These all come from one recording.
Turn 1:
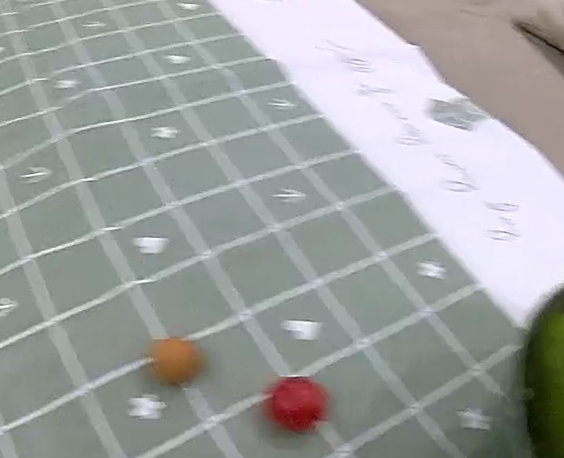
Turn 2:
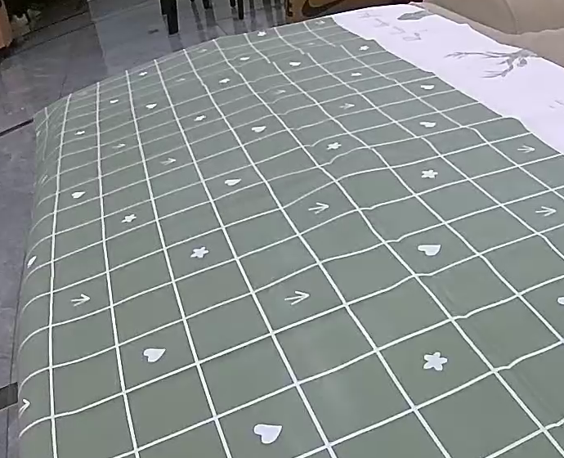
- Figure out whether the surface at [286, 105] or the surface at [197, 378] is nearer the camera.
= surface at [197, 378]
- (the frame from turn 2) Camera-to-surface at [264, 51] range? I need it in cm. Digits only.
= 90.3
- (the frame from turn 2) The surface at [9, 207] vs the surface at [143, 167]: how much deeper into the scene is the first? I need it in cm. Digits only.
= 107.9
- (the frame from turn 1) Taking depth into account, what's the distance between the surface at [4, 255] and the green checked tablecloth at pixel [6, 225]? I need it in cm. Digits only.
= 2.5
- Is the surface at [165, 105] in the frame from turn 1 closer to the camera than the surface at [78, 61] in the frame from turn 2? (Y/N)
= Y.
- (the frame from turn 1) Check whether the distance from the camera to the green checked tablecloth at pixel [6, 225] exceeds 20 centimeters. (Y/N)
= Y.
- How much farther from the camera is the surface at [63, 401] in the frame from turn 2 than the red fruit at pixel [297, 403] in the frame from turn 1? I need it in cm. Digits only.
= 8.0
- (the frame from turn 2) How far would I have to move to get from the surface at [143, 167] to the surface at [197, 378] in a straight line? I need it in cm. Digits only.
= 32.7
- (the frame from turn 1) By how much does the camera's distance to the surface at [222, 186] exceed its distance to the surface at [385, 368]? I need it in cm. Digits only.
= 8.3
